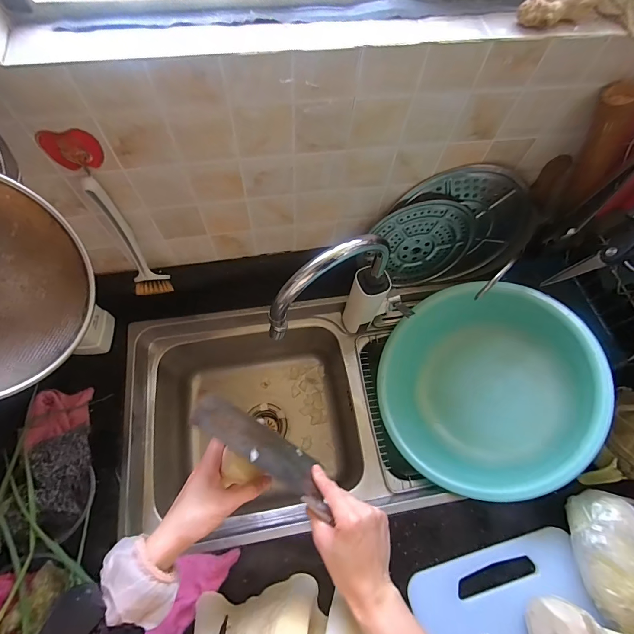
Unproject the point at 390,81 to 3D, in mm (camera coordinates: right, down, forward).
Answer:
(87, -277, 406)

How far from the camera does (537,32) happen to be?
0.390 meters

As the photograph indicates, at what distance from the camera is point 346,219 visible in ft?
2.017

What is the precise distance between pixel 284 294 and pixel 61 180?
330 mm

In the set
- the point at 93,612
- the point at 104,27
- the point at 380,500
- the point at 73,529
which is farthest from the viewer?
the point at 380,500

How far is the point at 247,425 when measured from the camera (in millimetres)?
410

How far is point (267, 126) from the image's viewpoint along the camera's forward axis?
0.431m

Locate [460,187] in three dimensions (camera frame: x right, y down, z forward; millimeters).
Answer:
(241, -218, 578)

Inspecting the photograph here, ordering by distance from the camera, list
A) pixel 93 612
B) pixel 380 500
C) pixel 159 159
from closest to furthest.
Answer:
pixel 93 612 → pixel 159 159 → pixel 380 500

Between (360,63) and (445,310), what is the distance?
1.561ft

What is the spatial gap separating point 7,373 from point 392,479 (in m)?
0.600

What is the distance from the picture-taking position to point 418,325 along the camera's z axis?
0.732 metres

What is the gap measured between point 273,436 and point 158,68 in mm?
426

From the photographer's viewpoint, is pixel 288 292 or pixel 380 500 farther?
pixel 380 500

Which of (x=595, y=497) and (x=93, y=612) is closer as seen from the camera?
(x=93, y=612)

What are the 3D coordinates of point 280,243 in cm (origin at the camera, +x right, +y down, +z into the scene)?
(-6.9, -13.9, 65.2)

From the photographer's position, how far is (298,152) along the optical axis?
18.61 inches

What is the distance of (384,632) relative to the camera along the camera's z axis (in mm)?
348

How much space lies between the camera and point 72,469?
525 mm

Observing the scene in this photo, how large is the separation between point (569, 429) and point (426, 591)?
0.341 m

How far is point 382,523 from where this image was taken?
39.3 centimetres

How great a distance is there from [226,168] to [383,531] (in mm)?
500

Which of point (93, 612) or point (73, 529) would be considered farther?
point (73, 529)
